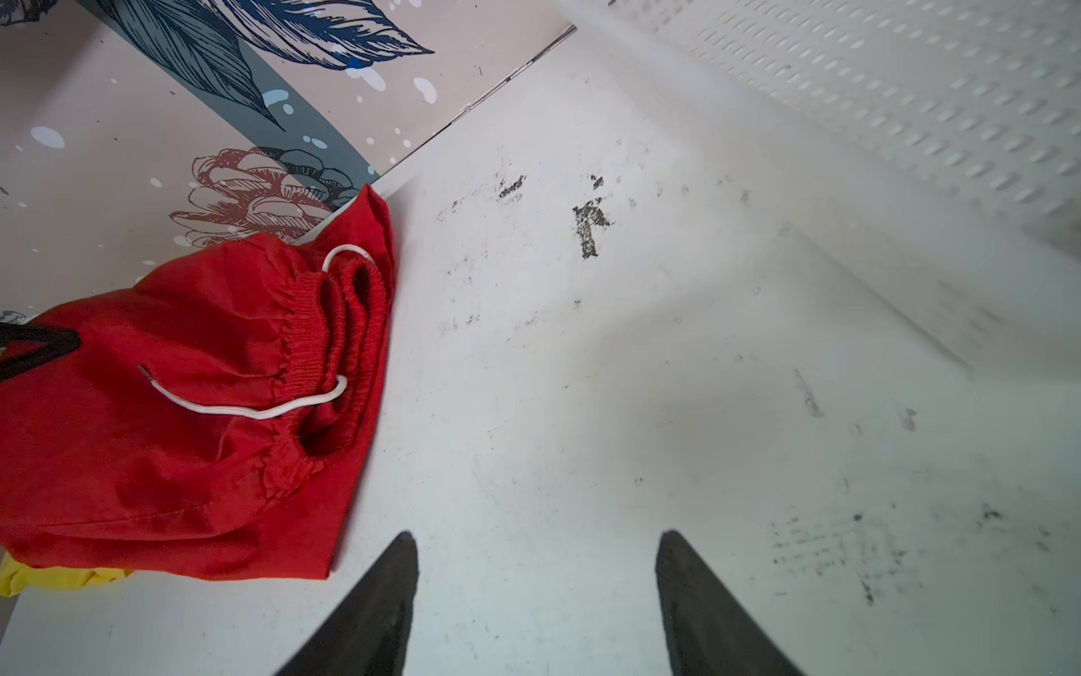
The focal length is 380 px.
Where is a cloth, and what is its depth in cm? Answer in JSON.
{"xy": [144, 484], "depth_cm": 26.6}
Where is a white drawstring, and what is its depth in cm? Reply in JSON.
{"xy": [313, 400], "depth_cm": 27.6}
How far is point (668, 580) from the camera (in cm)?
8.7
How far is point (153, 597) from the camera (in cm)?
34.2
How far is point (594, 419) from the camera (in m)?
0.210
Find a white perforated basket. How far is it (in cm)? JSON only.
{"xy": [891, 118], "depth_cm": 19.1}
